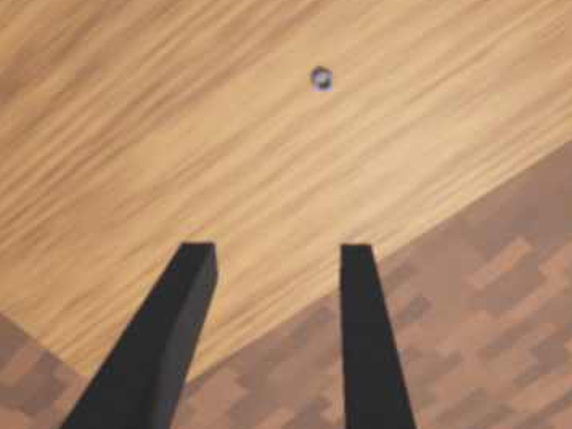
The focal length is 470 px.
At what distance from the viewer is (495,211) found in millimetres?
350

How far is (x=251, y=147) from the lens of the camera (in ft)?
1.097

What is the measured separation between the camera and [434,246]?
36.5cm

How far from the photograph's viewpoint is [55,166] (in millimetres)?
347

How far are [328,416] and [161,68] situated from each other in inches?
13.38

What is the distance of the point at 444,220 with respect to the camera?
1.166ft

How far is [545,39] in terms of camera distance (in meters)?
0.292

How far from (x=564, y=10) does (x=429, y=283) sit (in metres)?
0.222

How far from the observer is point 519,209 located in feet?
1.143

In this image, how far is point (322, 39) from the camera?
300 mm

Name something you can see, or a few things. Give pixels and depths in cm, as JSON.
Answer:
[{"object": "nut", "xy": [326, 87], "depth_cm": 30.8}]

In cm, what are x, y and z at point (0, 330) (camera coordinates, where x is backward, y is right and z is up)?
(-41.5, -23.2, -9.4)

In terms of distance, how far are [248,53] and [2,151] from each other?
0.607 ft

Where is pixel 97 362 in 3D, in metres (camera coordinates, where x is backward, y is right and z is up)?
(-0.424, -0.159, -0.125)
